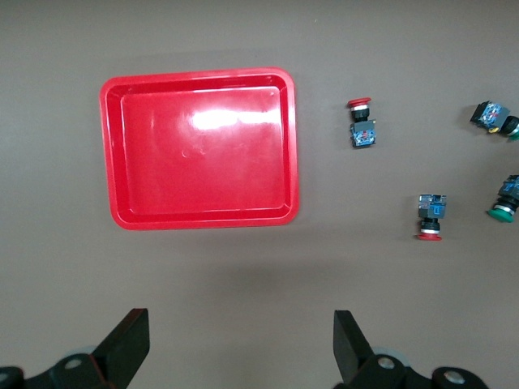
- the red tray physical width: 13 in
